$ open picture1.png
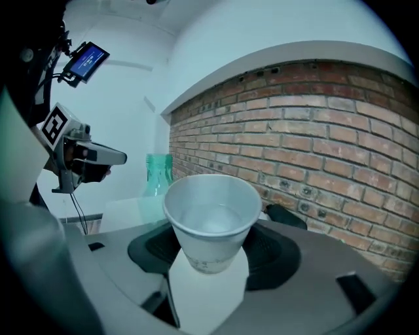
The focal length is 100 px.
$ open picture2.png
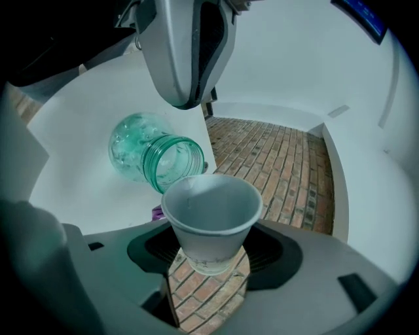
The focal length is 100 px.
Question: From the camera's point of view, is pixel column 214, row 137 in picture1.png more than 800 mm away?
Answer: No.

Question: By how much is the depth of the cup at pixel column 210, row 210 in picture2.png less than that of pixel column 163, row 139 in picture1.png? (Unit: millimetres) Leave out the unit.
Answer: 1133

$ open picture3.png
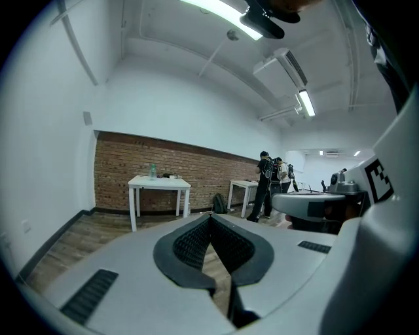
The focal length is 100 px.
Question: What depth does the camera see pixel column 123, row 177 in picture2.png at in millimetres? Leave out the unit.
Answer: 231

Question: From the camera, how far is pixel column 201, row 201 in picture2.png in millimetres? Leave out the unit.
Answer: 100

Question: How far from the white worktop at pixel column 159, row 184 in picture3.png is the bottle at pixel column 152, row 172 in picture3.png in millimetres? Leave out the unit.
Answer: 217

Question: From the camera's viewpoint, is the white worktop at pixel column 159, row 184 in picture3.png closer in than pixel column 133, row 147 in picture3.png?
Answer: Yes.

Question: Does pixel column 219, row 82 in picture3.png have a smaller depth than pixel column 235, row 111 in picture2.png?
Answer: No.

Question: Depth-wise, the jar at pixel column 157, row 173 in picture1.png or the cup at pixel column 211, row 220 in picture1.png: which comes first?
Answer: cup

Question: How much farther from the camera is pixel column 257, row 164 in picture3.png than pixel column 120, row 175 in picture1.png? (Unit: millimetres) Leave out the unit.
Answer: 2014

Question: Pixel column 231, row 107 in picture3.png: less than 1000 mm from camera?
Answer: No.

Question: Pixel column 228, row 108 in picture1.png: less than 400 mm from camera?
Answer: No.

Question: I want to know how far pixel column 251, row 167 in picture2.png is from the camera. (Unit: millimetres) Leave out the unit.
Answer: 582

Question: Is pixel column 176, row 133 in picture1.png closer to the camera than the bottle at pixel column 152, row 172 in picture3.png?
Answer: Yes.

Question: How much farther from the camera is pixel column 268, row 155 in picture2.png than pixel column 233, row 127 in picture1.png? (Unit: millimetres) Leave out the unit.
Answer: 107

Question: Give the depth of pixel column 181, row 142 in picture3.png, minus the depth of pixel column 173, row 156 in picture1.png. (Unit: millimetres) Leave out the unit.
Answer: 560

